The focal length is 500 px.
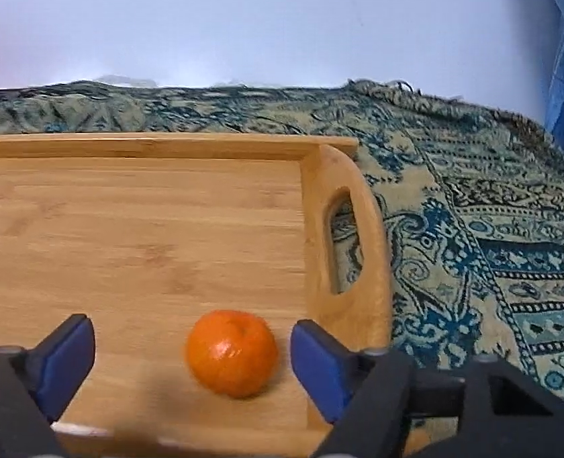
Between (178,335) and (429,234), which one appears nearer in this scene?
(178,335)

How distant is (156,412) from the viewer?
0.19 meters

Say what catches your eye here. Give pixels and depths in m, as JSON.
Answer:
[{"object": "mandarin", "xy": [232, 352], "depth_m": 0.191}, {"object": "tray", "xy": [100, 207], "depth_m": 0.319}]

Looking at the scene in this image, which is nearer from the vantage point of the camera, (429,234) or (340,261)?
(340,261)

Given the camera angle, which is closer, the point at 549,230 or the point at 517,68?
the point at 549,230

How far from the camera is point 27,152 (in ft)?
1.22

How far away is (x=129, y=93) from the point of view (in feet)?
1.94

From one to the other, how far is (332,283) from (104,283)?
121mm

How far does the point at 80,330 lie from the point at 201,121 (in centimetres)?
38.6

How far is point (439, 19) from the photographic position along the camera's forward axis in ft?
2.08

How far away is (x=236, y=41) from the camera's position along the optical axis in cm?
65.6

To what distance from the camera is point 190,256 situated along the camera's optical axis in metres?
0.28

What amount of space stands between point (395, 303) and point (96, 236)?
7.12 inches

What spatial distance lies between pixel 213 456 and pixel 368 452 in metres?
0.12

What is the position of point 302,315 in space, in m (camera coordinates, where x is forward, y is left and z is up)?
(0.245, -0.011, -0.043)

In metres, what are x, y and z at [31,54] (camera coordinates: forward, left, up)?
(0.657, 0.374, 0.267)

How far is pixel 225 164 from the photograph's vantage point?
0.37 metres

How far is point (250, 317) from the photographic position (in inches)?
8.03
